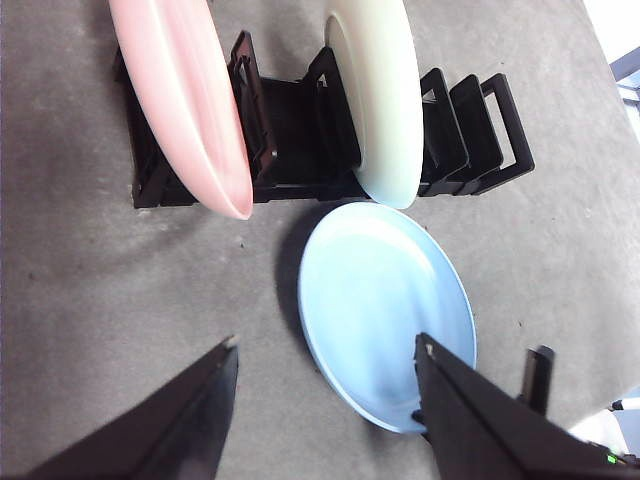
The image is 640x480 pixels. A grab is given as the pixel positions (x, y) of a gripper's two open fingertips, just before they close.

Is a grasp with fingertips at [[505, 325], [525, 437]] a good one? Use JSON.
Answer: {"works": true}

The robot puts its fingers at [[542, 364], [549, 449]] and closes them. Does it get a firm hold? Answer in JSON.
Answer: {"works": false, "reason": "misses"}

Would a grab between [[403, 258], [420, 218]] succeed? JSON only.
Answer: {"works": true}

